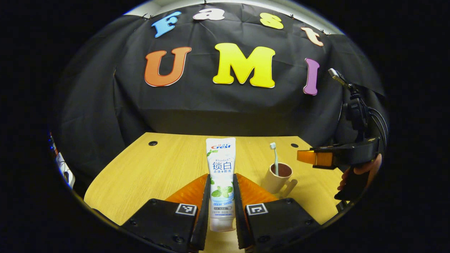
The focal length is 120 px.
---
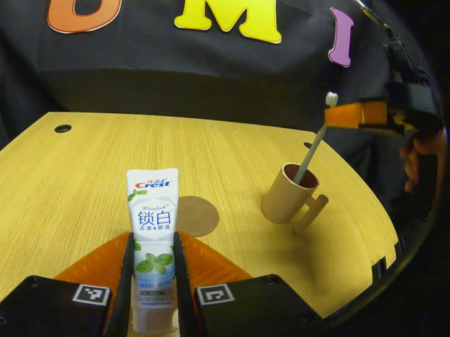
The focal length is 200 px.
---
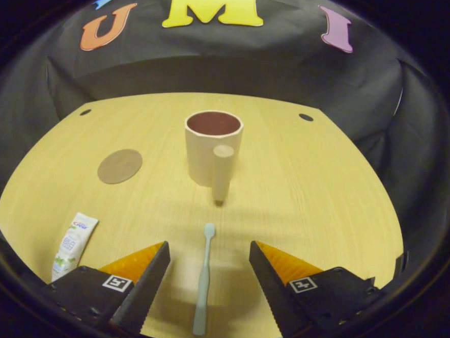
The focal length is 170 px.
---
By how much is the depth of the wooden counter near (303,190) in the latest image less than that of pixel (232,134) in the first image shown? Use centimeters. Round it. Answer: 41 cm
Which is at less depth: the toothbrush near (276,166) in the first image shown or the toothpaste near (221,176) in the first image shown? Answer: the toothpaste
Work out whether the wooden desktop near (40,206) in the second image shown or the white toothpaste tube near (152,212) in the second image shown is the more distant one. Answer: the wooden desktop
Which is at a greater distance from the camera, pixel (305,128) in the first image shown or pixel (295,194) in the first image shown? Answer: pixel (305,128) in the first image shown
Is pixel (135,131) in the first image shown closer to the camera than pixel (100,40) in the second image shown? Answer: no
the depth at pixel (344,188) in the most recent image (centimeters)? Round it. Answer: 27 cm
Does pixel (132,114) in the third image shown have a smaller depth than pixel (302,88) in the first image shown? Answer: yes
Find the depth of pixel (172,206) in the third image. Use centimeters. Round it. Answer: 21 cm
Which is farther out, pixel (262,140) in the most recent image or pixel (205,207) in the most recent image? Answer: pixel (262,140) in the most recent image
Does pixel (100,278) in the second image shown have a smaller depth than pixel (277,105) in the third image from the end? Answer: yes
